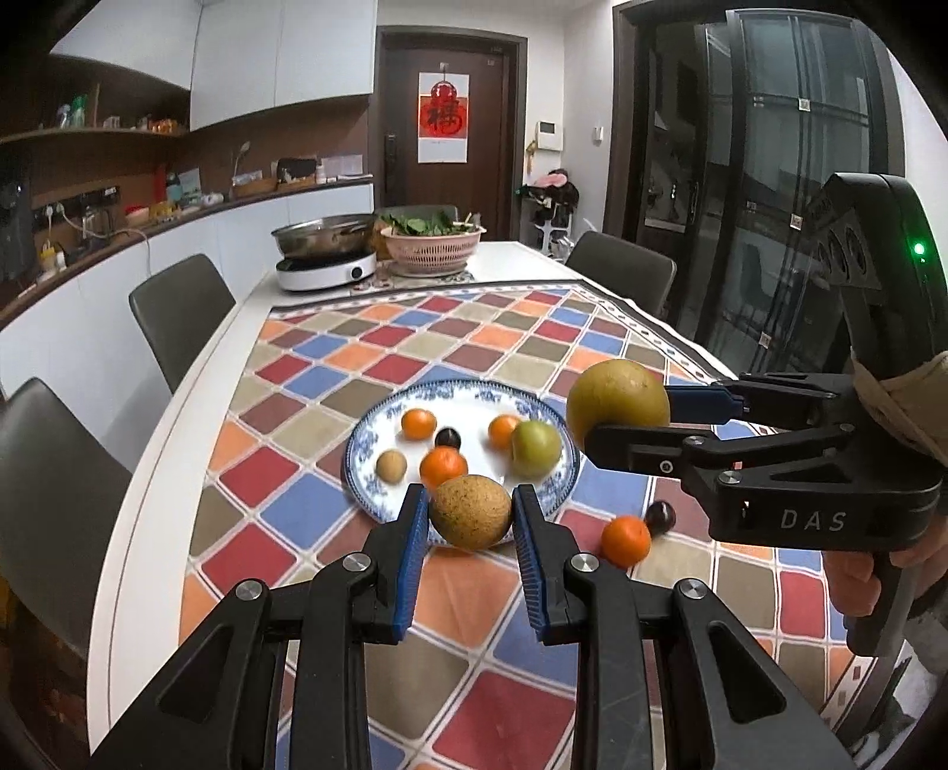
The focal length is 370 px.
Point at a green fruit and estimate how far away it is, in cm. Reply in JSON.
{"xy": [535, 448], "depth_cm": 29.7}
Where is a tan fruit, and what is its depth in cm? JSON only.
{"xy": [391, 467], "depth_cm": 30.4}
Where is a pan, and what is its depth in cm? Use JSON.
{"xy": [326, 255], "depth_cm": 71.8}
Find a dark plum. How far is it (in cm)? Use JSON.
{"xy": [659, 516], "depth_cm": 26.0}
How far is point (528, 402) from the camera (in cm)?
39.8
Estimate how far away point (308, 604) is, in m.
0.063
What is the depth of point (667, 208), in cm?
220.1
